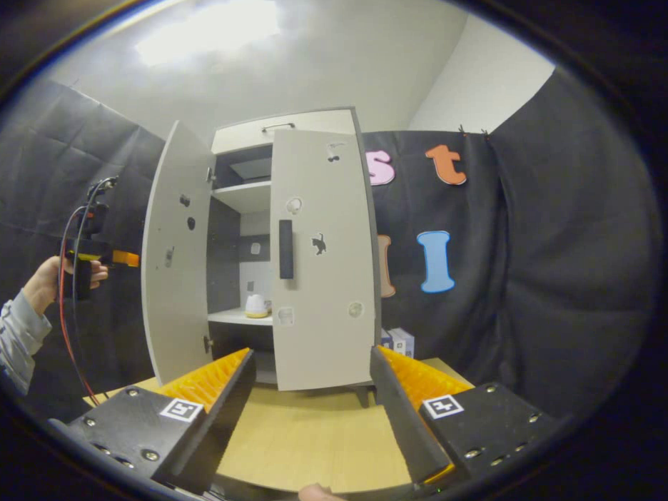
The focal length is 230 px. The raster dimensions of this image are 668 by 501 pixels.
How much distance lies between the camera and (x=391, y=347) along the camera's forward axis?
59.7 cm

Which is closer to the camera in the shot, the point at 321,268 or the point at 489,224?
the point at 321,268

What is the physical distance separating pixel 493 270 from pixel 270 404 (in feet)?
3.762

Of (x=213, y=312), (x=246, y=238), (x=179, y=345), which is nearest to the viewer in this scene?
(x=179, y=345)

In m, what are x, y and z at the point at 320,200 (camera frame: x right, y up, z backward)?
(-0.030, 0.134, -0.531)

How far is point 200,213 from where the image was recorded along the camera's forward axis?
0.583 m

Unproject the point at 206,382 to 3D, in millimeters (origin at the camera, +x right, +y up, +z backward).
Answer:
(-63, -76, -84)

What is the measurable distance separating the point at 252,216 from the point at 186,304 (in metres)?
0.535

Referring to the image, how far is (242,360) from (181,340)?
48.1 cm

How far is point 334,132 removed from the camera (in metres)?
0.626

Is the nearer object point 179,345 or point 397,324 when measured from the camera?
point 179,345

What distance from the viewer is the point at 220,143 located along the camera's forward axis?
25.57 inches

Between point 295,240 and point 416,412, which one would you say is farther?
point 295,240

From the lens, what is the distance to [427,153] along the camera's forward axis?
3.399 feet

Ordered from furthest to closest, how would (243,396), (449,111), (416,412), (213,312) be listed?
(449,111) > (213,312) > (243,396) > (416,412)

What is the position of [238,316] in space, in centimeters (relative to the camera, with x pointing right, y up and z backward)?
(-29.0, -23.1, -63.2)

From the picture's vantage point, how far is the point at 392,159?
106.6cm

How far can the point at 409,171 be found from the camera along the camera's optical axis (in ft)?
3.414

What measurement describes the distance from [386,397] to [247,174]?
3.109 ft

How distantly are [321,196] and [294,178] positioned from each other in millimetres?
83

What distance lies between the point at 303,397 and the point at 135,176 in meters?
1.132

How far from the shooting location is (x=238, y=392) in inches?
3.60

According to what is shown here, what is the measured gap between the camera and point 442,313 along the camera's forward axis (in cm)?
94.2
